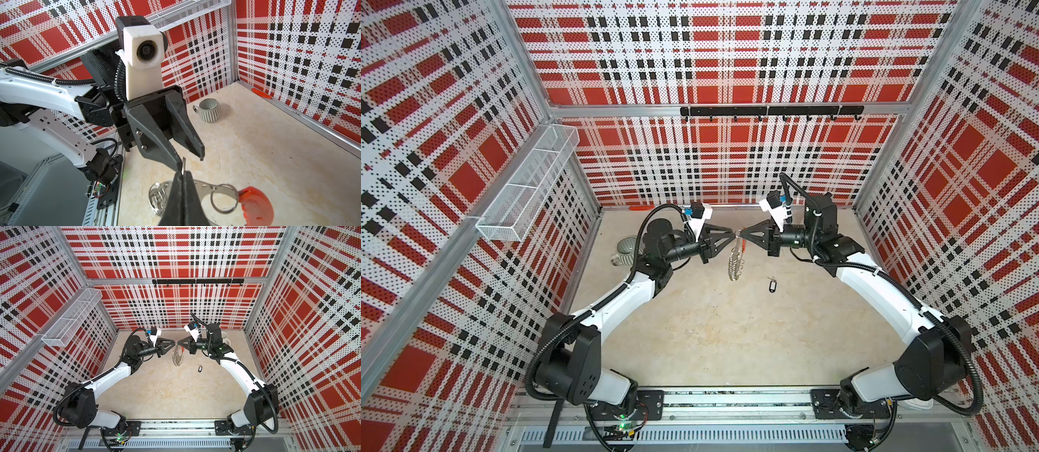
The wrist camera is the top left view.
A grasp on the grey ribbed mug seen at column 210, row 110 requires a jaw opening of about 9.7 centimeters.
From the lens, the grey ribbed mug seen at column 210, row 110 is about 53.7 centimeters away.
